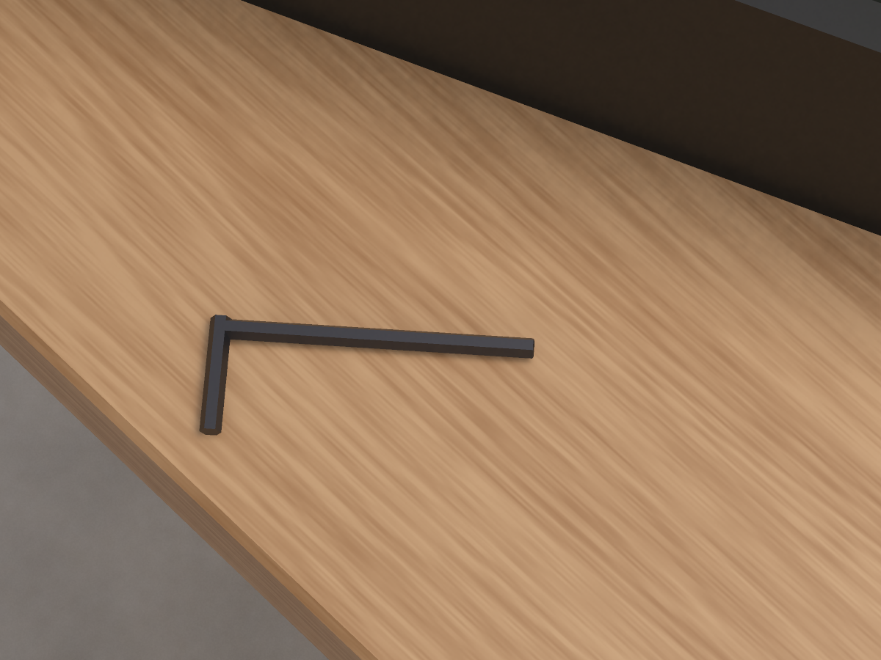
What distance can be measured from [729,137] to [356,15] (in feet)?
0.278

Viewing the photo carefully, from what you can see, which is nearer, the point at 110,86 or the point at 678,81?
the point at 678,81

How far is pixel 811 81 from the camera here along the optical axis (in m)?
0.544

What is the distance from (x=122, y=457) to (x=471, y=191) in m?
0.094

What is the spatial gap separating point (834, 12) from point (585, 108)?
0.263 ft

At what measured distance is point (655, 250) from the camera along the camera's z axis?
59.0 centimetres

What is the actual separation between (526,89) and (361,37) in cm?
3.9

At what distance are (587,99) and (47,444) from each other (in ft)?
2.412

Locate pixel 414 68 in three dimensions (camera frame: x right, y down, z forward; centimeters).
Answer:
(-0.6, -5.7, 60.5)

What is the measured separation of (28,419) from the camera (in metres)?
1.289

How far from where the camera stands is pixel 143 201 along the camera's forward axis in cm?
59.2

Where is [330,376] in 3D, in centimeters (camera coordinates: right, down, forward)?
(-2.3, 1.0, 57.8)

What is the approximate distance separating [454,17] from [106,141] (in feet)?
0.266

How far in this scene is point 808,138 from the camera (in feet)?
1.856

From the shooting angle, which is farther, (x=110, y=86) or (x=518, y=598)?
(x=110, y=86)

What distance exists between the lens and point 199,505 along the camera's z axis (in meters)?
0.570

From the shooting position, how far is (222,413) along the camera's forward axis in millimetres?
572

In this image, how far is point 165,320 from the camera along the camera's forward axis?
0.582 meters

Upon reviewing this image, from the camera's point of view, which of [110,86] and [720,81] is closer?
[720,81]

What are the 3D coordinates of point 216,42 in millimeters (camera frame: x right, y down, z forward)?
(-49, -63, 606)

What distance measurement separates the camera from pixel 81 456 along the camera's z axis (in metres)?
1.282
